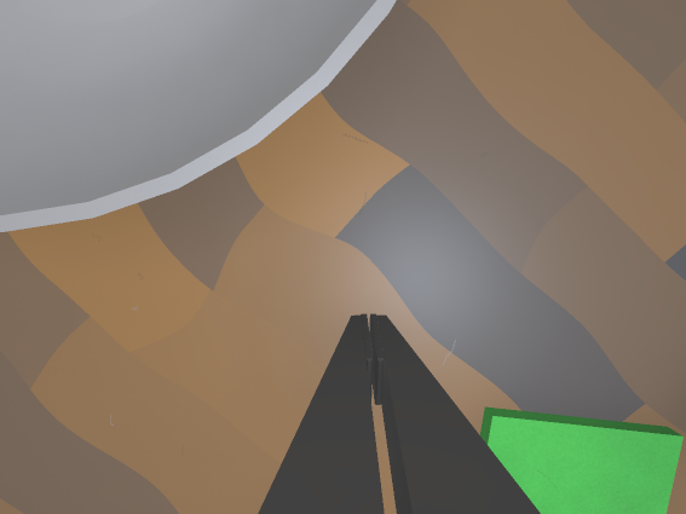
The depth offset of the tile at pixel (589, 475) relative to the point at (144, 104) is 1.1 in.
The point at (520, 185) sits 5.1 in from the camera.
From the lens, the point at (101, 202) is about 3.1 in away.
Of the point at (416, 419) and the point at (67, 236), the one sitting further away is the point at (67, 236).
